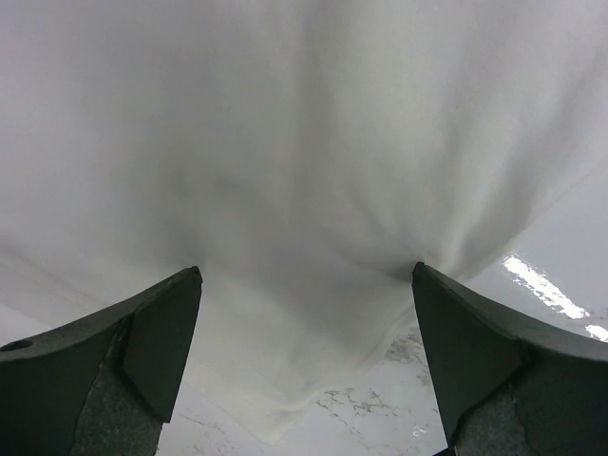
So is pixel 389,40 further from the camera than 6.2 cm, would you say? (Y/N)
Y.

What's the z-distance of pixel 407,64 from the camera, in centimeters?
11.4 cm, roughly.

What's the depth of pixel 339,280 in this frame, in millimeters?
Maybe 156 mm.

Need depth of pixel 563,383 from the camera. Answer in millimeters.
Looks like 61 mm.

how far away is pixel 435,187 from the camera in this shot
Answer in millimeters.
The camera is 132 mm from pixel 435,187.

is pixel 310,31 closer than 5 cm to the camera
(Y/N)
N.

